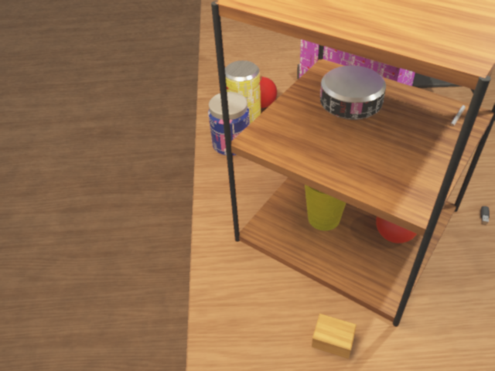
Operator: Tell me the distance from the camera to the can near <352, 92>.
(A) 255.1 cm
(B) 61.5 cm
(C) 98.8 cm
(D) 158.8 cm
Robot: B
Operator: Tell me the distance from the camera to the jar near <236, 119>.
(A) 82.9 cm
(B) 39.0 cm
Robot: A
Operator: Tell me the distance from the camera to the spot at <488, 161>.
(A) 40.4 cm
(B) 19.3 cm
(C) 84.8 cm
(D) 9.2 cm
Robot: C
Operator: Tell me the distance from the camera to the block near <333, 335>.
(A) 60.0 cm
(B) 33.4 cm
Robot: A
Operator: Tell me the distance from the camera to the spot at <168, 228>.
(A) 112.0 cm
(B) 78.9 cm
(C) 159.1 cm
(D) 225.8 cm
Robot: C
Operator: Tell me the distance from the camera to the spot at <429, 246>.
(A) 118.2 cm
(B) 70.9 cm
(C) 197.3 cm
(D) 329.3 cm
Robot: B
